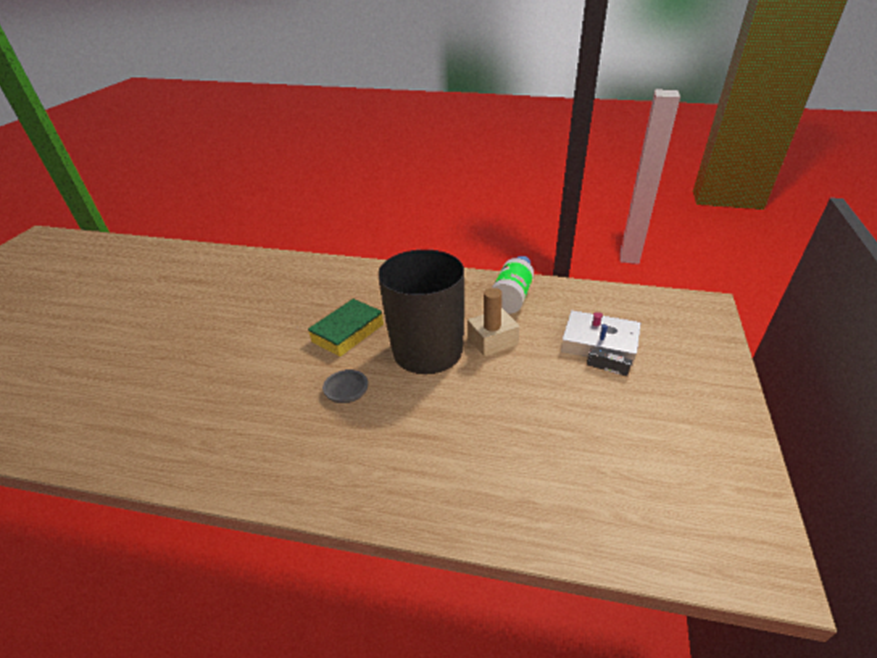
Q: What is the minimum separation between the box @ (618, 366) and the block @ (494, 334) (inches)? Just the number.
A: 5
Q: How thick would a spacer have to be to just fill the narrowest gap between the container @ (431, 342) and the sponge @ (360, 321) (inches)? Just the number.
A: 2
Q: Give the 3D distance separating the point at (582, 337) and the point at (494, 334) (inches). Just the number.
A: 6
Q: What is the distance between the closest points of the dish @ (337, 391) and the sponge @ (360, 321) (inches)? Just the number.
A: 2
